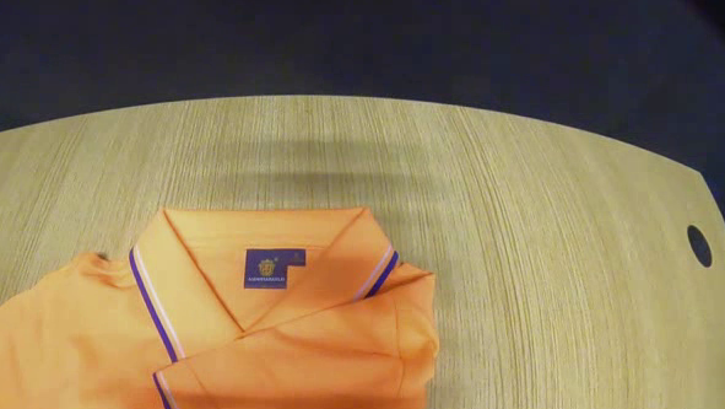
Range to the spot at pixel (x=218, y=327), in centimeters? 22.4 centimeters
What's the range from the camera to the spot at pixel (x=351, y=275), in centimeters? 26.4 centimeters
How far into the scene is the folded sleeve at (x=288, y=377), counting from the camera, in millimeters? 211 millimeters
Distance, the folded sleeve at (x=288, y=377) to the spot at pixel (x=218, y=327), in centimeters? 5.8 centimeters
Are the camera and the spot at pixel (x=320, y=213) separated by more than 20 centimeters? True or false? True
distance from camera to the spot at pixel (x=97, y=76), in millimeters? 314 millimeters
